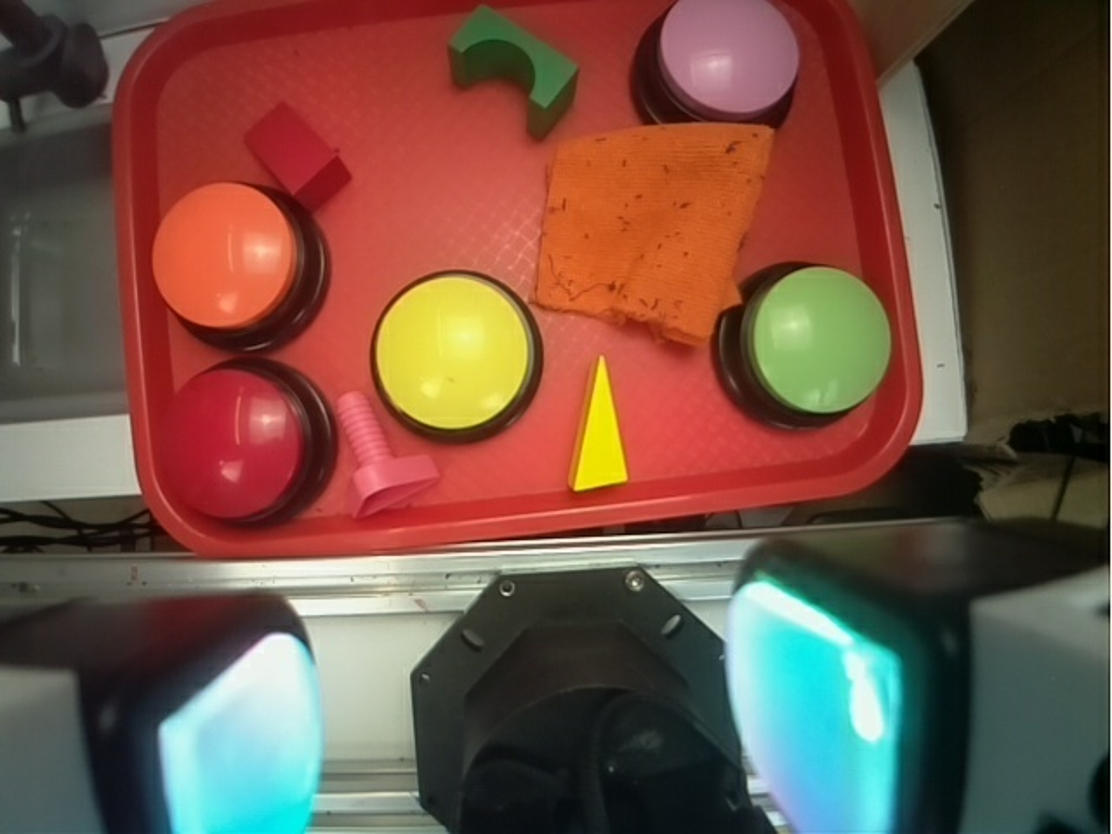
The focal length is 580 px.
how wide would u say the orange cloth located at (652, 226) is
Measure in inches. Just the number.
3.8

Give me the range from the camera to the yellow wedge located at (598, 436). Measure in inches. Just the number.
10.9

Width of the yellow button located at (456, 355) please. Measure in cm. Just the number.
8.1

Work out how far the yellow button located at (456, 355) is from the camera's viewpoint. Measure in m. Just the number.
0.266

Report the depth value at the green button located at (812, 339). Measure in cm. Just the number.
26.8

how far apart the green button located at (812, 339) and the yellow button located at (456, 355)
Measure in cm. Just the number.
16.9

